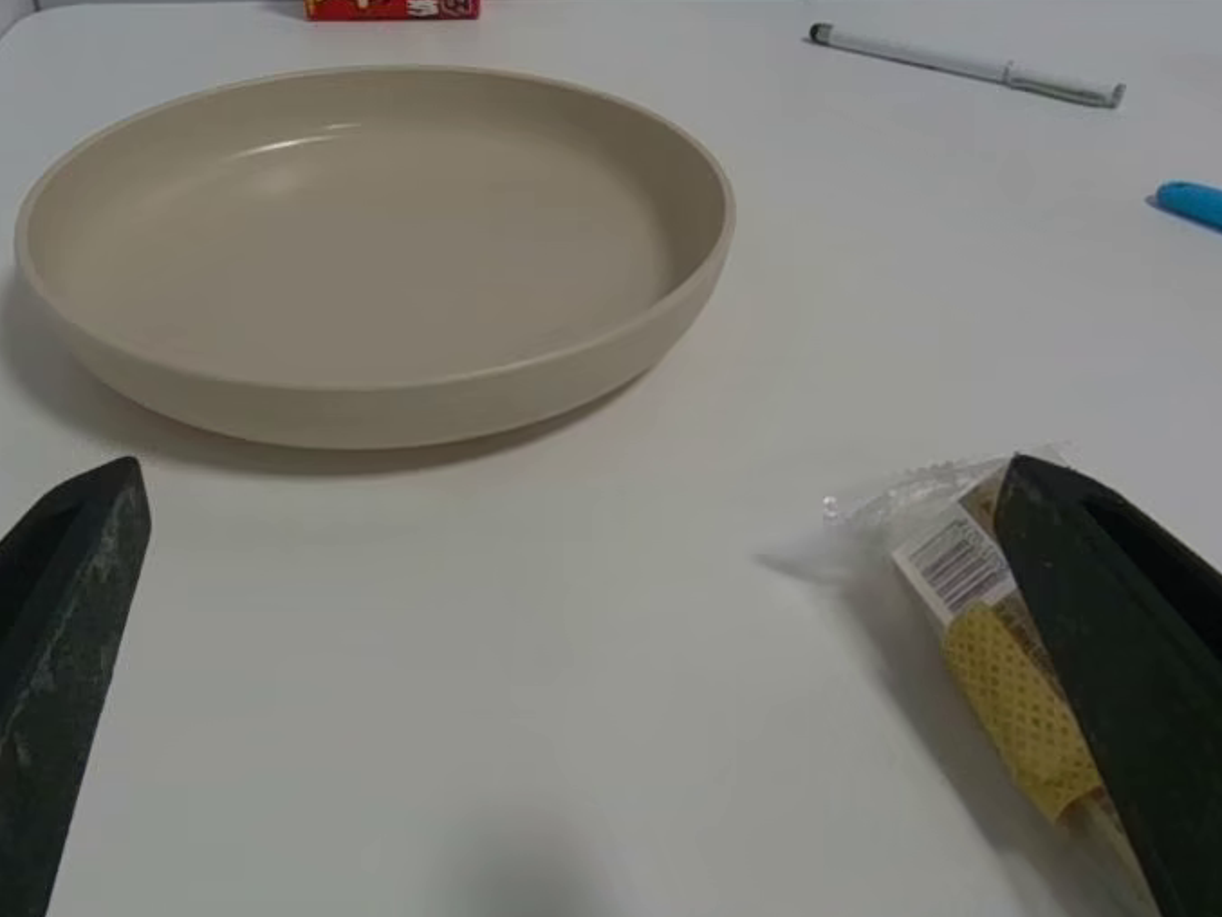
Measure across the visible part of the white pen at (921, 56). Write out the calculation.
Physical size ≈ 13.8 cm
Opposite edges: (809, 33), (1122, 98)
Size in pixels = √((1122 - 809)² + (98 - 33)²) = 320 px
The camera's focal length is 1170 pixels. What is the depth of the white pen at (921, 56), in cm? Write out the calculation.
Depth = focal length · physical size / size in pixels = 1170 · 13.8 / 320 = 50.5 cm
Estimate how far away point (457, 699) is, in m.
0.243
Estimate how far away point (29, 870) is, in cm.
8.6
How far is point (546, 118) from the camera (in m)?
0.423
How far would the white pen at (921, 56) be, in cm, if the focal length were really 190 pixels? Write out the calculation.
Depth = focal length · physical size / size in pixels = 190 · 13.8 / 320 = 8.2 cm
